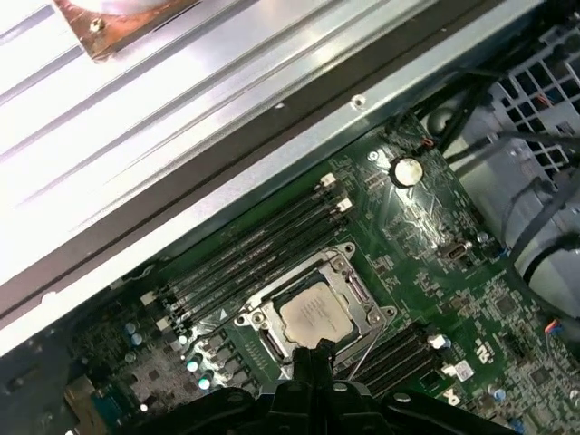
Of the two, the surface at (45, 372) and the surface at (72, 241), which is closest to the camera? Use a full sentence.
Measured from the camera, the closer of the surface at (45, 372) and the surface at (72, 241) is the surface at (72, 241).

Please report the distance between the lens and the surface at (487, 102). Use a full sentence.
The distance from the camera to the surface at (487, 102) comes out to 0.284 m.

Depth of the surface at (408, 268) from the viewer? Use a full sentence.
The distance from the camera to the surface at (408, 268) is 0.267 m.

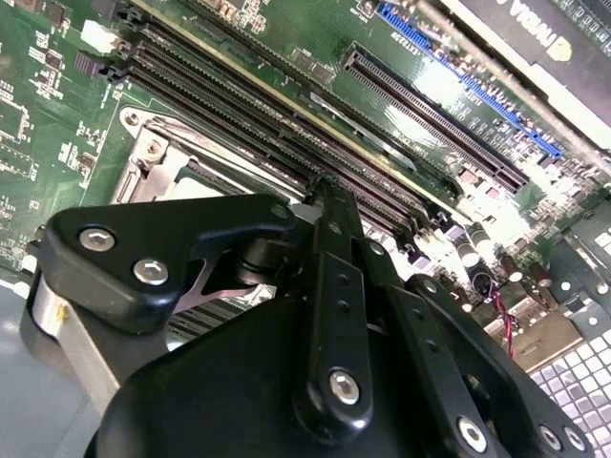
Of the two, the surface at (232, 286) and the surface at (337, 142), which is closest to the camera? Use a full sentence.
Measured from the camera, the closer of the surface at (232, 286) and the surface at (337, 142) is the surface at (232, 286).

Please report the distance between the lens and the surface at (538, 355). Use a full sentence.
The distance from the camera to the surface at (538, 355) comes out to 0.180 m.

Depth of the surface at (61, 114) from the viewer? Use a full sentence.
The distance from the camera to the surface at (61, 114) is 0.154 m.

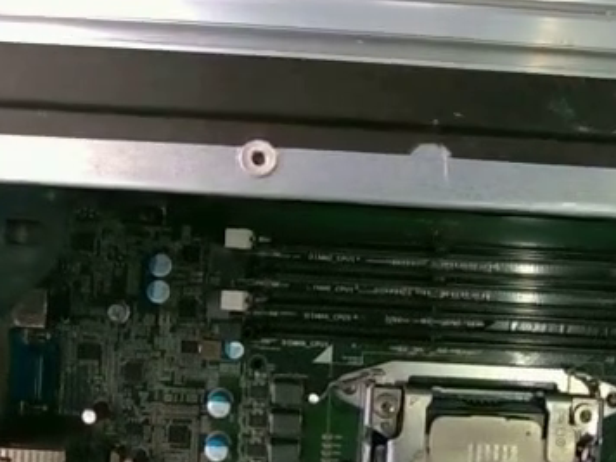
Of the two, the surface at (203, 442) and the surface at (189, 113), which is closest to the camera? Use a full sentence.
Measured from the camera, the closer of the surface at (203, 442) and the surface at (189, 113) is the surface at (189, 113).

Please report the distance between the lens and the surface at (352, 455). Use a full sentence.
The distance from the camera to the surface at (352, 455) comes out to 0.242 m.

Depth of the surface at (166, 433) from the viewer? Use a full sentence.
The distance from the camera to the surface at (166, 433) is 0.239 m.

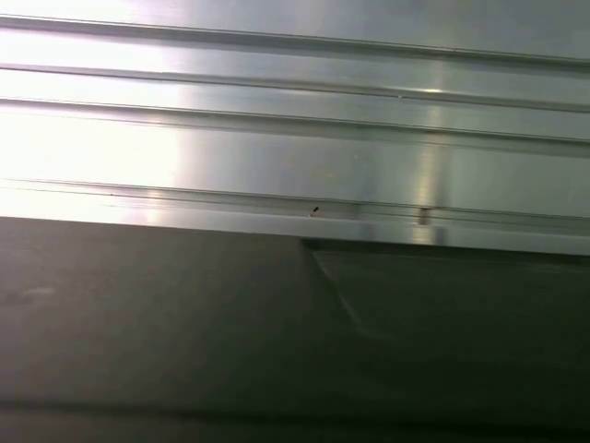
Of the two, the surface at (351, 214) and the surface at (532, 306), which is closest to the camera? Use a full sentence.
Measured from the camera, the closer of the surface at (351, 214) and the surface at (532, 306) is the surface at (532, 306).

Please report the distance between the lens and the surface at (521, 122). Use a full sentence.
The distance from the camera to the surface at (521, 122) comes out to 0.184 m.

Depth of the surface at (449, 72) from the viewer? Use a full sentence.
The distance from the camera to the surface at (449, 72) is 0.180 m.

